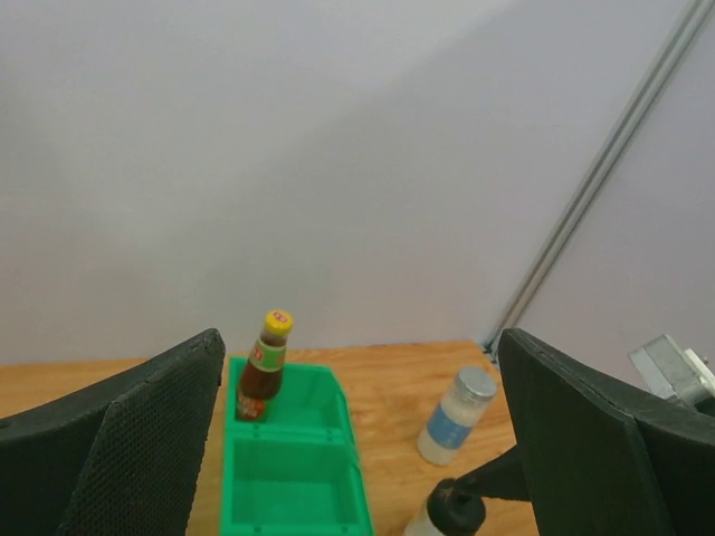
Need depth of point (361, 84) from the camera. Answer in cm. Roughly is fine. about 60 cm
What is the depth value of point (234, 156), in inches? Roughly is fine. about 23 in
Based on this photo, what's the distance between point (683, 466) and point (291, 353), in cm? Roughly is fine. about 76 cm
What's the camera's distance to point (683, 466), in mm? about 66 mm
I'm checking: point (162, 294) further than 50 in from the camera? nope
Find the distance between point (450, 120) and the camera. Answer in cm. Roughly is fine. about 68 cm
